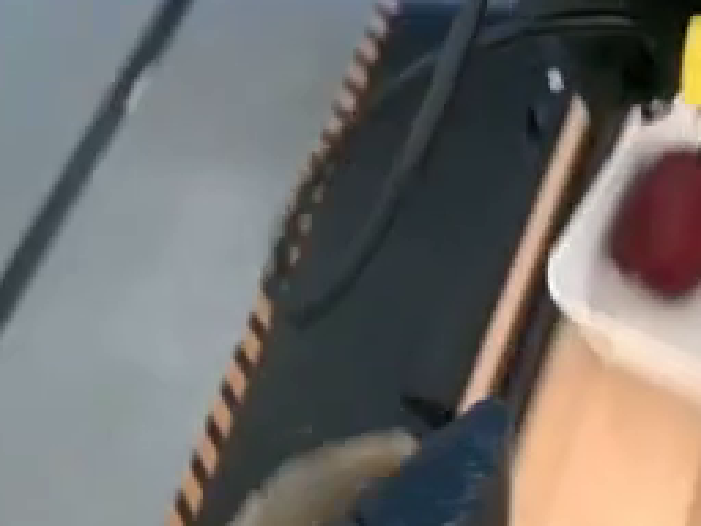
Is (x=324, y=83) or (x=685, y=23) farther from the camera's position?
(x=324, y=83)

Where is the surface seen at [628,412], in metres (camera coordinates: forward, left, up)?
(0.467, -0.152, -0.082)

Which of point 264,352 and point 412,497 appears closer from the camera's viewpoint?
point 412,497

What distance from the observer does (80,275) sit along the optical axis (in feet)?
5.994

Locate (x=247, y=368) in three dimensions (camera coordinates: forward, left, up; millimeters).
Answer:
(1590, 166, -182)

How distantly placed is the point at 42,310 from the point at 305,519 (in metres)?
1.735

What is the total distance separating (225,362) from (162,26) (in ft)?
2.813

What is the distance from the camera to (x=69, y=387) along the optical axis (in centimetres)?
171.2

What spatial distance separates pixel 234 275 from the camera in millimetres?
1710

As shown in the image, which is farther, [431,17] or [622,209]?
[431,17]

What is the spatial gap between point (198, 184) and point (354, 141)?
0.327 meters

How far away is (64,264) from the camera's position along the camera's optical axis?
1856mm

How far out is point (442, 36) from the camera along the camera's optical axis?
1.793 meters

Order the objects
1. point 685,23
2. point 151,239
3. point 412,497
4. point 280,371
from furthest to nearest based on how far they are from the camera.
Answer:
point 151,239 → point 280,371 → point 685,23 → point 412,497

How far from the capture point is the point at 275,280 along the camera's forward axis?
5.458 ft

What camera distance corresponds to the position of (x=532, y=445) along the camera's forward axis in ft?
1.572

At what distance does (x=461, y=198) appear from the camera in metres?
1.587

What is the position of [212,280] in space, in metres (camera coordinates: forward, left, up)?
(1.723, 0.243, -0.034)

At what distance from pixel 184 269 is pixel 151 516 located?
1.501 ft

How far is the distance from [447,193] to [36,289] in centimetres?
81.8

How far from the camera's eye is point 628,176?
457 millimetres

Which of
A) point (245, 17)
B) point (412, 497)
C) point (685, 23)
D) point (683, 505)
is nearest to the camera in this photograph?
point (412, 497)
